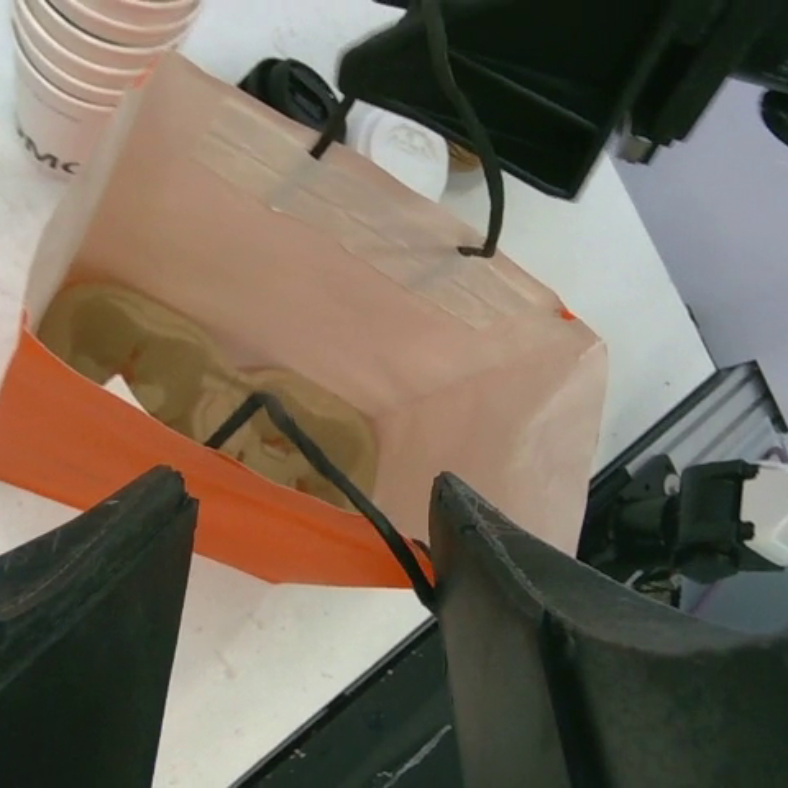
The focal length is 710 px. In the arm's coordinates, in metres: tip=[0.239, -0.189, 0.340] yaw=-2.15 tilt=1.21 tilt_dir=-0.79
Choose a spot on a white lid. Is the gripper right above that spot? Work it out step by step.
White lid: at (388, 138)
Spot straight below the gripper: (61, 556)
Gap right in the picture ≈ 0.193 m
Gap up in the picture ≈ 0.315 m
Picture right, in the arm's axes = (cos(yaw), sin(yaw)) = (cos(-2.15), sin(-2.15)) = (-0.547, -0.837)
Picture up, in the arm's axes = (-sin(yaw), cos(yaw)) = (0.837, -0.547)
Move = gap right × picture right + gap up × picture up = 0.193 × (-0.547, -0.837) + 0.315 × (0.837, -0.547) = (0.158, -0.334) m
Target = tip + move = (0.239, -0.189) + (0.158, -0.334) = (0.397, -0.523) m
Distance to move = √(0.158² + (-0.334)²) = 0.369 m
Lined up (within 0.02 m)? 0.369 ≥ 0.02, so no
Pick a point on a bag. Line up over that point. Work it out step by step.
Bag: at (248, 270)
Spot straight below the gripper: (61, 556)
Gap right in the picture ≈ 0.050 m
Gap up in the picture ≈ 0.132 m
Picture right, in the arm's axes = (cos(yaw), sin(yaw)) = (cos(-2.15), sin(-2.15)) = (-0.547, -0.837)
Picture up, in the arm's axes = (-sin(yaw), cos(yaw)) = (0.837, -0.547)
Move = gap right × picture right + gap up × picture up = 0.050 × (-0.547, -0.837) + 0.132 × (0.837, -0.547) = (0.083, -0.114) m
Target = tip + move = (0.239, -0.189) + (0.083, -0.114) = (0.322, -0.303) m
Distance to move = √(0.083² + (-0.114)²) = 0.141 m
Lined up already (within 0.02 m)? 0.141 ≥ 0.02, so no
